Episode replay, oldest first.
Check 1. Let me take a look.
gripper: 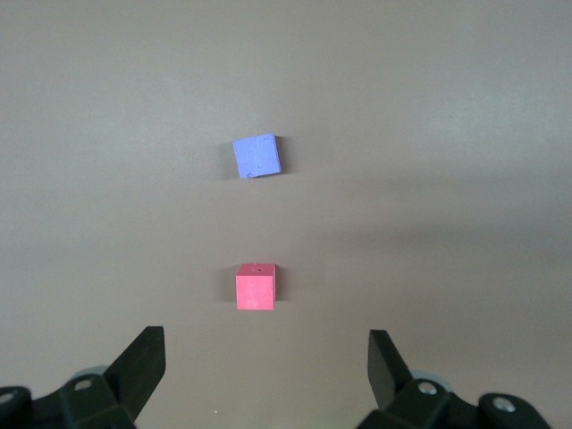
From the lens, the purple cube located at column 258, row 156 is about 52 cm away.
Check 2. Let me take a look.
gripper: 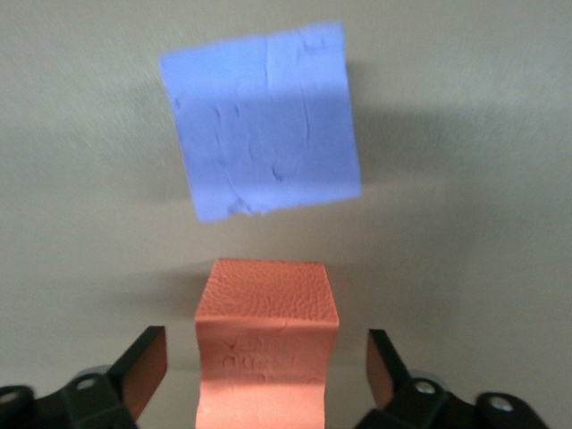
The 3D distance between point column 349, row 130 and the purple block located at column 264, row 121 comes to 3 cm.
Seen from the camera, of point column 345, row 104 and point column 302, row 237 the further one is point column 302, row 237.
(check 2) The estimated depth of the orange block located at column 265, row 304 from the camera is 15 cm.
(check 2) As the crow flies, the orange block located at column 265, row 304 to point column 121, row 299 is 10 cm.
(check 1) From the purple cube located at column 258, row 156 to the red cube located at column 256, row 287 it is 21 cm.
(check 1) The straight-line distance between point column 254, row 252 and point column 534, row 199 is 49 cm.
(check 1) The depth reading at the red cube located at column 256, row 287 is 56 cm.
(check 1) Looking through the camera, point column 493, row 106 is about 56 cm away.
